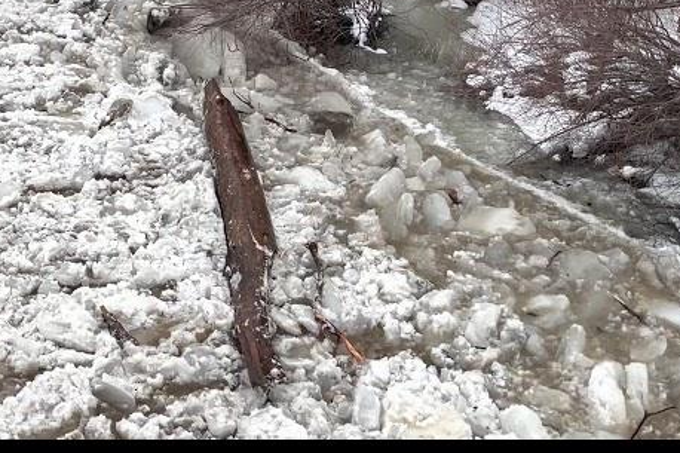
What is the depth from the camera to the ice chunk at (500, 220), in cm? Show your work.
Edge pixels: (457, 225), (533, 226)
True size parallel to the image plane ≈ 34.5 cm
Size in pixels = √((533 − 457)² + (226 − 225)²) = 76 px
Focal length ≈ 920 px
Distance = focal length × true size / size in pixels = 920 × 34.5 / 76 = 417.6 cm
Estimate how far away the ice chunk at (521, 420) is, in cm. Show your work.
Edge pixels: (500, 422), (542, 422)
True size parallel to the image plane ≈ 14.6 cm
Size in pixels = 542 − 500 = 42 px
Distance = focal length × true size / size in pixels = 920 × 14.6 / 42 = 319.8 cm
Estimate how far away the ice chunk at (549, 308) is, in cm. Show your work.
Edge pixels: (522, 310), (569, 310)
True size parallel to the image plane ≈ 18.9 cm
Size in pixels = 569 − 522 = 47 px
Distance = focal length × true size / size in pixels = 920 × 18.9 / 47 = 370.0 cm
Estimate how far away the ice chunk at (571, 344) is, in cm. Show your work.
Edge pixels: (578, 323), (567, 365)
True size parallel to the image plane ≈ 16.2 cm
Size in pixels = √((578 − 567)² + (365 − 323)²) = 43 px
Distance = focal length × true size / size in pixels = 920 × 16.2 / 43 = 346.6 cm
